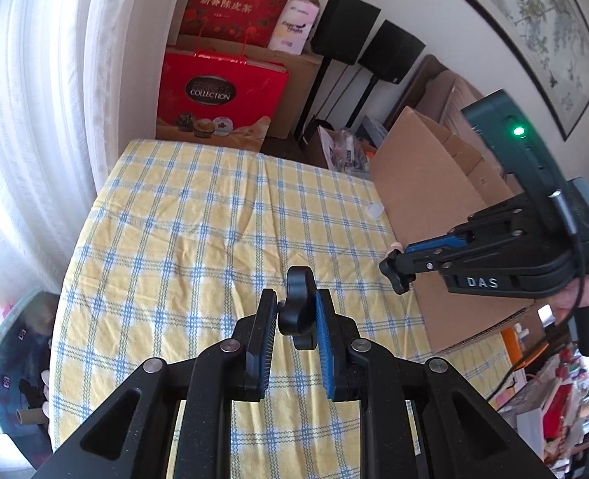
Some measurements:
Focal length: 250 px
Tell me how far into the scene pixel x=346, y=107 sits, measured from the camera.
~99.3 cm.
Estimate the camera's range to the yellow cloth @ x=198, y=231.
~24.1 cm.
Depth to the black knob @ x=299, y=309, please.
~11.2 cm.
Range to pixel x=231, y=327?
~19.7 cm.
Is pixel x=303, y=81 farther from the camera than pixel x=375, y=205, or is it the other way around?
Pixel x=303, y=81.
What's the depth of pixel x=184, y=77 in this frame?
~43.2 cm.
